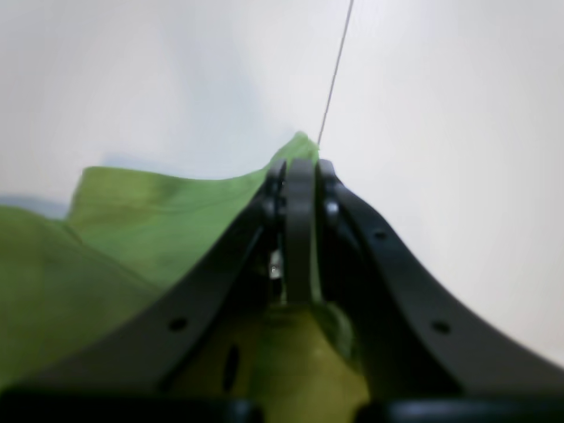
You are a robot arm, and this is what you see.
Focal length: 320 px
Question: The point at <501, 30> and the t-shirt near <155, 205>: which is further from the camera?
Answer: the point at <501, 30>

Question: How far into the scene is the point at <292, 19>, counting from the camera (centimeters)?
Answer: 20.6 centimeters

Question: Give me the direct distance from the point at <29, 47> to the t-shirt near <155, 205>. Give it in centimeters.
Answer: 13.5 centimeters

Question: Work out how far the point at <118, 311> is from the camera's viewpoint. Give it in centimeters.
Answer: 16.2 centimeters

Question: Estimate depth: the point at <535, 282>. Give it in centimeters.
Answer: 17.0 centimeters

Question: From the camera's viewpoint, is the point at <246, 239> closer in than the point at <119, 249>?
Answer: yes

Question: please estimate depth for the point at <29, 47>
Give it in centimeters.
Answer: 20.6 centimeters

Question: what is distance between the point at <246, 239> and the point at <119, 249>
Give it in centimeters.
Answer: 11.4 centimeters

